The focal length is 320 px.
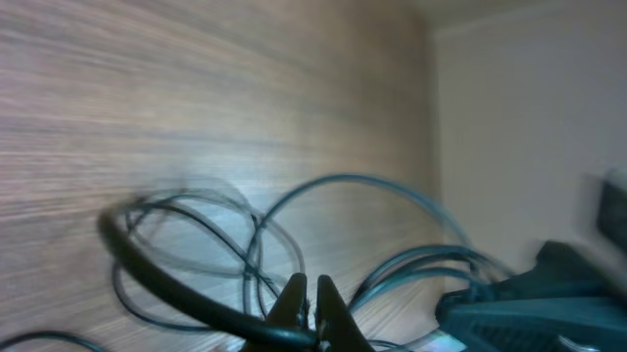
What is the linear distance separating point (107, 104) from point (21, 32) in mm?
57

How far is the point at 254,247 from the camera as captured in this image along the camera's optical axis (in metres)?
0.33

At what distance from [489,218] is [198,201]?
72.1 centimetres

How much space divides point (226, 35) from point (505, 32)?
2.310 feet

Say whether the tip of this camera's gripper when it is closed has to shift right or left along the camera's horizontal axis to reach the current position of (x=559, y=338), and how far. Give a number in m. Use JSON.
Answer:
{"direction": "right", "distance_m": 0.120}

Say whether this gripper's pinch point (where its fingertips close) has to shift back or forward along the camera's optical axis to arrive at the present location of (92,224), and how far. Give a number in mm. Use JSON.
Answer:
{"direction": "forward", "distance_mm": 120}

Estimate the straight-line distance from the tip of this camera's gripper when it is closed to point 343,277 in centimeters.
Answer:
40.0

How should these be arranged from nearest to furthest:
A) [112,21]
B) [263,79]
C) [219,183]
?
[112,21] → [219,183] → [263,79]

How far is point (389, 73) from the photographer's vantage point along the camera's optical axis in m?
0.63

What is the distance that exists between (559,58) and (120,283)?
0.87 meters

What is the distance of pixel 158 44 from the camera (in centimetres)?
25.5

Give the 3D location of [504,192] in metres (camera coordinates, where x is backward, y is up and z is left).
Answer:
(-0.746, -0.036, -0.448)

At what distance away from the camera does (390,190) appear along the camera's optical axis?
0.62 m

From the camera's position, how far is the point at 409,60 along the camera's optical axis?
72.2cm

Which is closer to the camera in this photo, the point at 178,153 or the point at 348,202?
the point at 178,153

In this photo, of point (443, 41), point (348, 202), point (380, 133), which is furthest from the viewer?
point (443, 41)

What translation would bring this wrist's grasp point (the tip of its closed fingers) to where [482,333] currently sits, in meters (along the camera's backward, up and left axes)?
(-0.071, -0.049, -0.090)

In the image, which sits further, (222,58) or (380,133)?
(380,133)

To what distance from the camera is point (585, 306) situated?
14.8 centimetres

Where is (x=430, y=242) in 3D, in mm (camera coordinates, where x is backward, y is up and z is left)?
(-819, -168, -301)

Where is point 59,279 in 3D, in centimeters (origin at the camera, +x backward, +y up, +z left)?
(-20.0, -6.5, 16.2)

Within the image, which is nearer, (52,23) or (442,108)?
(52,23)

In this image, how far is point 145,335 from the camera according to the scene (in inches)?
9.50

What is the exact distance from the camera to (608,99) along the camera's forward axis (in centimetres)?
63.6

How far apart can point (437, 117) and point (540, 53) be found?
0.829 ft

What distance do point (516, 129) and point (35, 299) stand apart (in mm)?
851

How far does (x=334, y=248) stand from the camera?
1.498 ft
